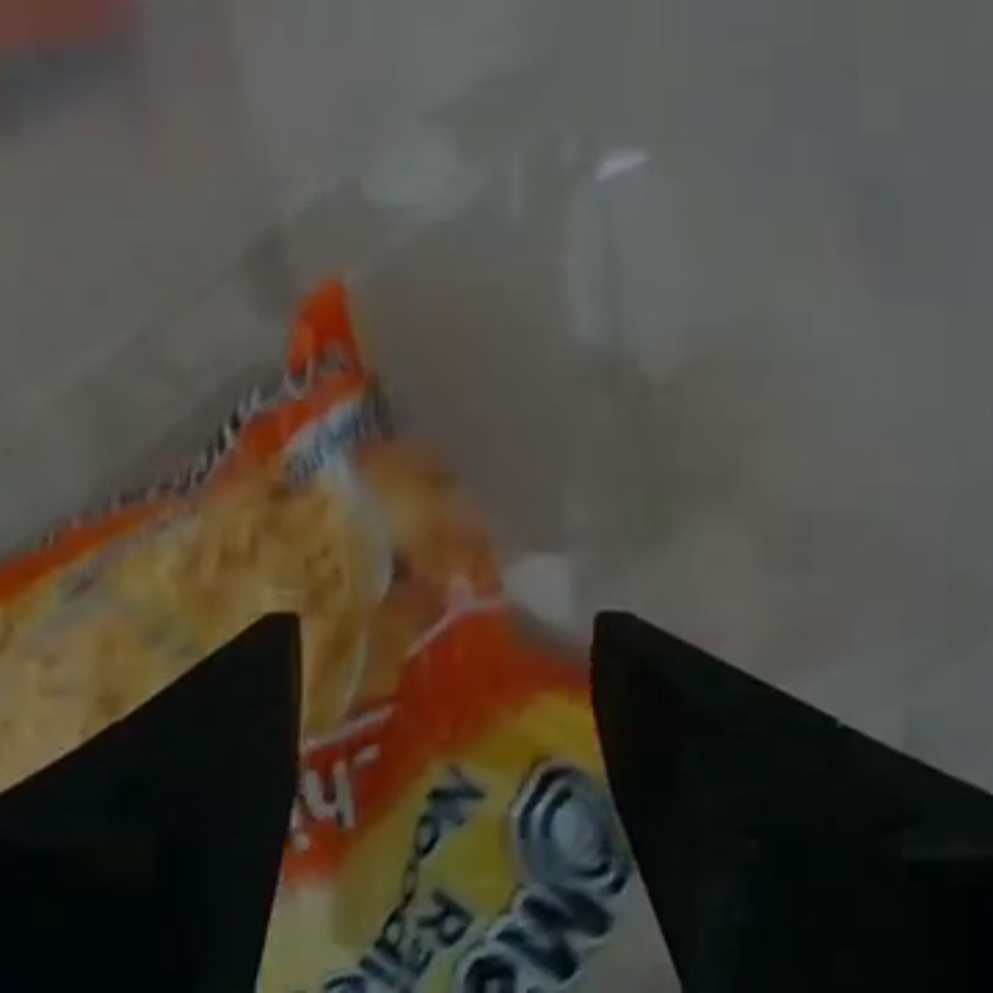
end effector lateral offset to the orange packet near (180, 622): left 4.1 cm
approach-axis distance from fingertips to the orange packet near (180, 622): 2.8 cm
